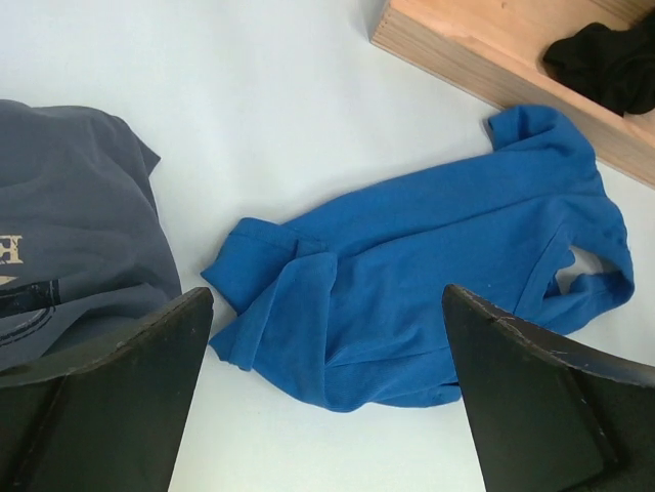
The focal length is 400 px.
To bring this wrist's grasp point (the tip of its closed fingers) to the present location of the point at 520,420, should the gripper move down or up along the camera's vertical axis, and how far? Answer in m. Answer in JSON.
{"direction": "down", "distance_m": 0.021}

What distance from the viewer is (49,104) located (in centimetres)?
32.8

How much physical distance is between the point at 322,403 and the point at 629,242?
0.416 meters

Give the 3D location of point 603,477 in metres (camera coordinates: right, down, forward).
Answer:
(0.046, 0.038, 0.067)

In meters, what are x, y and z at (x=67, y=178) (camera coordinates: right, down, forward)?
(-0.171, -0.045, 0.256)

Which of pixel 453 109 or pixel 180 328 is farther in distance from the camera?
pixel 453 109

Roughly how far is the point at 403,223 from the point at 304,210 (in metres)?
0.092

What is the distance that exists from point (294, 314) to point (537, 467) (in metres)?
0.239

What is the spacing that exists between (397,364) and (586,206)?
0.891ft

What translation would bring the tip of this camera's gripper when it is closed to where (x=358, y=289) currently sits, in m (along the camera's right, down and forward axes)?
(0.025, 0.016, 0.187)

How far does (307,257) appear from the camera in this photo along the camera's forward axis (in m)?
0.326

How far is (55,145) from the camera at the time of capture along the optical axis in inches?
10.18

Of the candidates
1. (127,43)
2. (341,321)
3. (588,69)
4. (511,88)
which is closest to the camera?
(341,321)

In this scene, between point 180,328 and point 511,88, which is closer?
point 180,328

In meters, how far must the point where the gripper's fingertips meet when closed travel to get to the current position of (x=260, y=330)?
0.163

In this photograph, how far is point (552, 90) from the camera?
41.2 cm

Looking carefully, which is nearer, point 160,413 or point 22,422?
point 22,422

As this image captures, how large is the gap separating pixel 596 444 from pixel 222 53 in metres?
0.409

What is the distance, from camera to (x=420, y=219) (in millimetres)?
370

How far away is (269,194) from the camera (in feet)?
1.188

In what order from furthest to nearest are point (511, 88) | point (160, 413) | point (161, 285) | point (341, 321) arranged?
1. point (511, 88)
2. point (341, 321)
3. point (161, 285)
4. point (160, 413)

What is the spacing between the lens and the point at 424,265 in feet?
1.170

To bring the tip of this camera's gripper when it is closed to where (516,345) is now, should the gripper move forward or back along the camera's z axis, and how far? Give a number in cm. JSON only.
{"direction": "back", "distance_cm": 5.9}

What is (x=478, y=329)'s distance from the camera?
0.113 m

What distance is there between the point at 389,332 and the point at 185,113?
0.857 feet

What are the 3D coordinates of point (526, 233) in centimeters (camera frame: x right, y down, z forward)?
(19.0, -1.6, 38.8)

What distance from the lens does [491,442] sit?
0.347 feet
